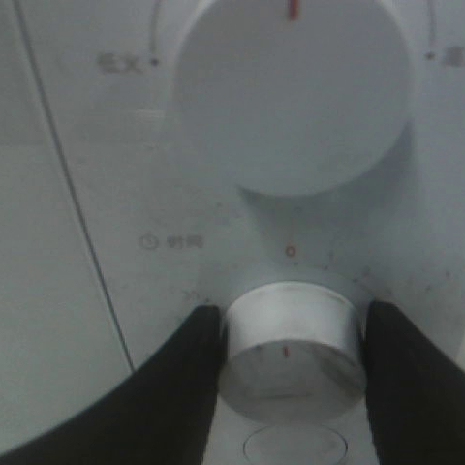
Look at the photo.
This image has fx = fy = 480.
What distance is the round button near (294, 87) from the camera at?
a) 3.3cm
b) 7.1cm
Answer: b)
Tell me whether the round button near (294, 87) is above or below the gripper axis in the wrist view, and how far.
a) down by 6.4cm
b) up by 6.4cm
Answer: b)
